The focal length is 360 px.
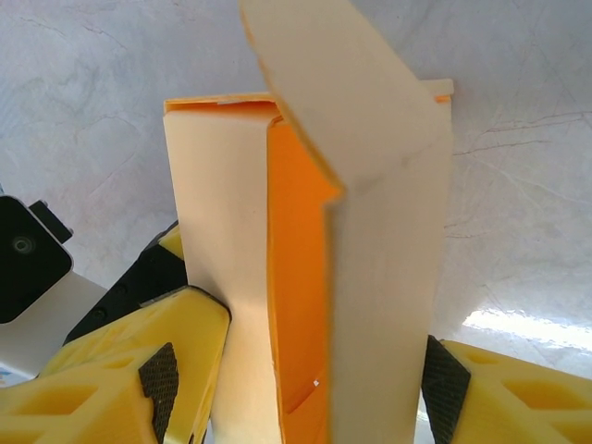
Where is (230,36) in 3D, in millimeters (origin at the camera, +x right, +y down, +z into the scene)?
(-33, -101, 196)

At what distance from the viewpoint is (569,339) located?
0.487 feet

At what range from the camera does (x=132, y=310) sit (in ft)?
0.55

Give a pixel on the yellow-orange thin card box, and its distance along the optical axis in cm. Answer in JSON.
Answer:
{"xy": [370, 251], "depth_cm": 6.5}

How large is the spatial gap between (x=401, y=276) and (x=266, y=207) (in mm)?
41

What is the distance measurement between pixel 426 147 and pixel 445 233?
108 mm

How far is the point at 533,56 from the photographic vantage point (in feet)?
0.41

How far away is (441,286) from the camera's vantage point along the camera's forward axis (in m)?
0.17

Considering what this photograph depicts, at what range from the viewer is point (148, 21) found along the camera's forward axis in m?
0.23

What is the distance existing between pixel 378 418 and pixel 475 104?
0.12 metres

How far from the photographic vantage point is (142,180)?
0.29m

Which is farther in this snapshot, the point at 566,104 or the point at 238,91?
the point at 238,91

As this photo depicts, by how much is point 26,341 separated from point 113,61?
203mm

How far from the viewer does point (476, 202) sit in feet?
0.50

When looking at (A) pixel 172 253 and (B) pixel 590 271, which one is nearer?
(B) pixel 590 271

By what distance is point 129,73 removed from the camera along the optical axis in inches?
10.08

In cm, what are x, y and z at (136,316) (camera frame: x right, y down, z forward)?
(-4.5, 2.7, 10.5)

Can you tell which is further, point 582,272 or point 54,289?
point 54,289
